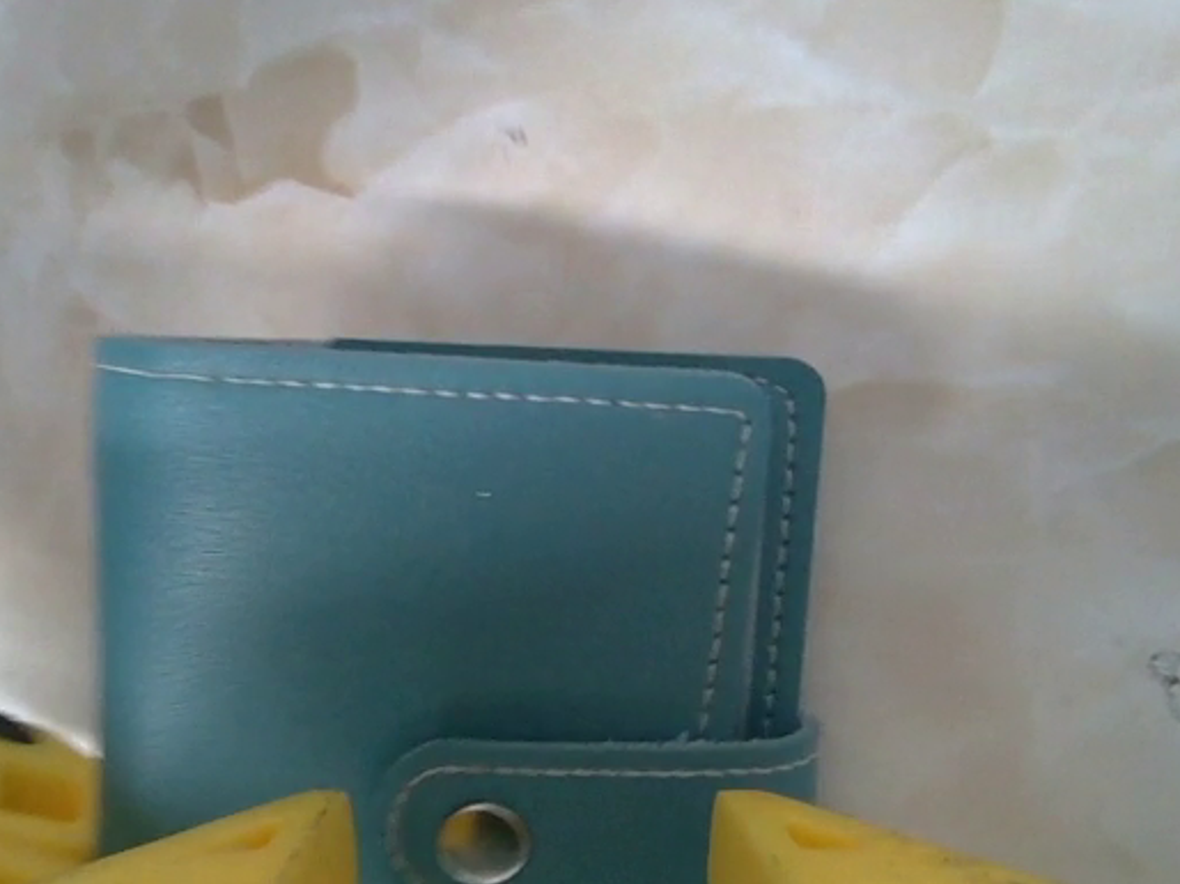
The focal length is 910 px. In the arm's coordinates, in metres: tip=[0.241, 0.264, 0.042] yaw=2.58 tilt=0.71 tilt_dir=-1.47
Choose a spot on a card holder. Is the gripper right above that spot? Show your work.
Card holder: pixel (478, 588)
Spot straight below the gripper: (555, 824)
Gap right in the picture ≈ -0.006 m
Gap up in the picture ≈ 0.026 m
Picture right, in the arm's axes = (cos(yaw), sin(yaw)) = (cos(2.58), sin(2.58)) = (-0.846, 0.533)
Picture up, in the arm's axes = (-sin(yaw), cos(yaw)) = (-0.533, -0.846)
Move = gap right × picture right + gap up × picture up = -0.006 × (-0.846, 0.533) + 0.026 × (-0.533, -0.846) = (-0.009, -0.025) m
Target = tip + move = (0.241, 0.264) + (-0.009, -0.025) = (0.232, 0.239) m
Distance to move = √((-0.009)² + (-0.025)²) = 0.027 m
Lined up (within 0.02 m)? 0.027 ≥ 0.02, so no
